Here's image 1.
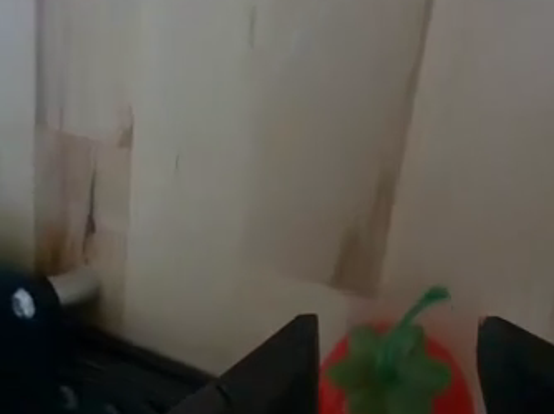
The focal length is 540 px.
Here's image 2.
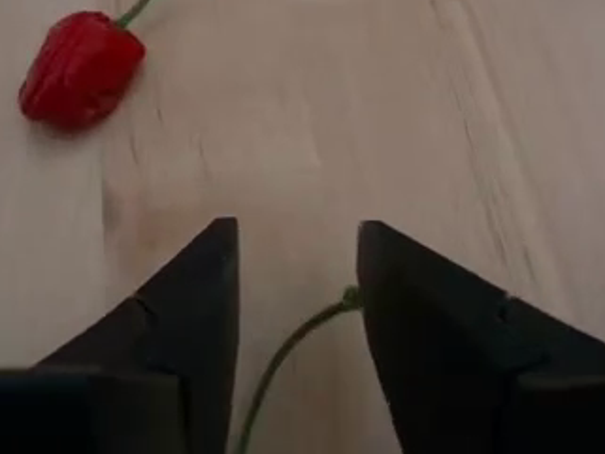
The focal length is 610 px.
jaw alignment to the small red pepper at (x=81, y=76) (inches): 1.7 to the left and 1.0 up
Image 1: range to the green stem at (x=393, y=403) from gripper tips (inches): 1.2
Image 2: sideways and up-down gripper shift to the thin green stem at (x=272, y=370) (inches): 0.2 to the left and 0.9 down
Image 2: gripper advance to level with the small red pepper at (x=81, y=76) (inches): 1.0
